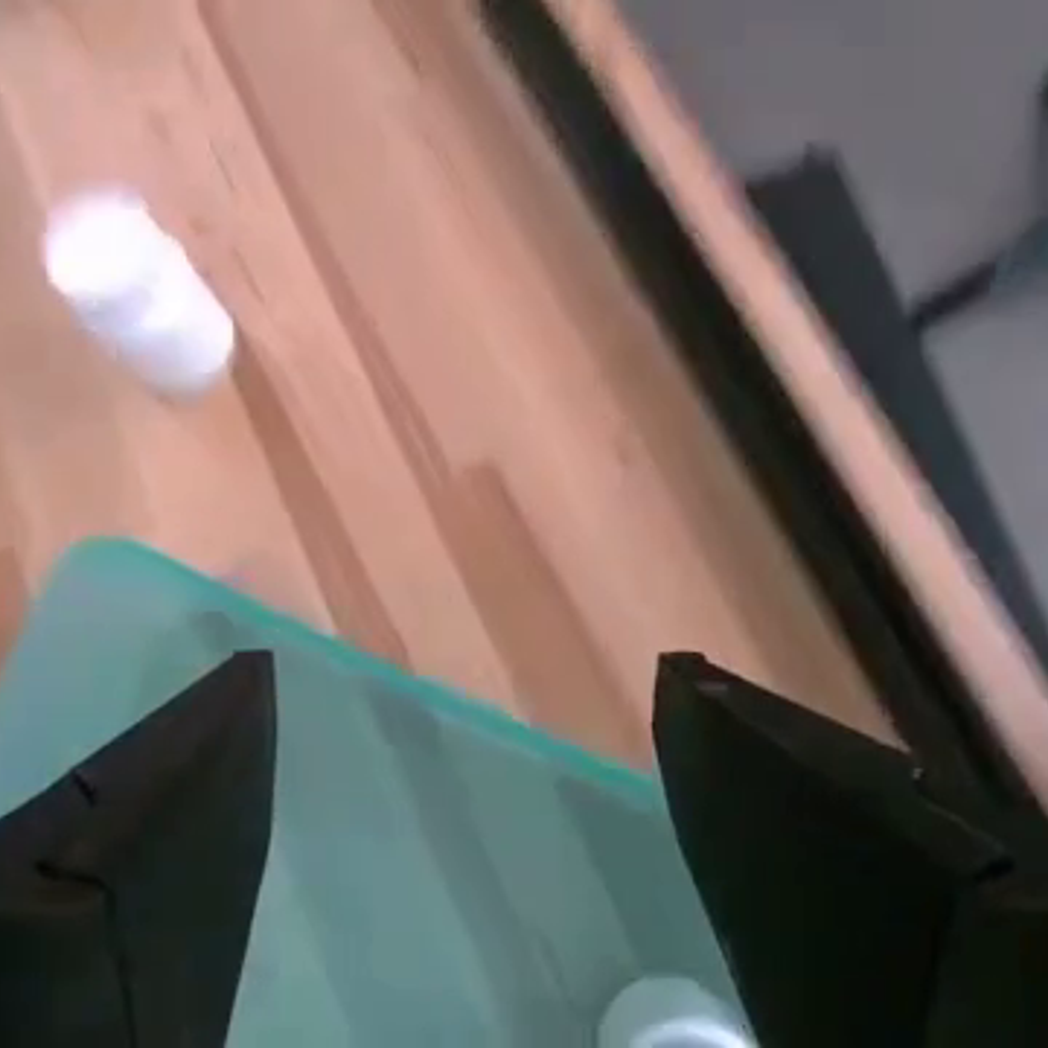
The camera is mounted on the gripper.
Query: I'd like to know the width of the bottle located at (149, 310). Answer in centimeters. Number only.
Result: 3.9
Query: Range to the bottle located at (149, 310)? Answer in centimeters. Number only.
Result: 28.4
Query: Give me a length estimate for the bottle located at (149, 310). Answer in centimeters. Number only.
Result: 7.9
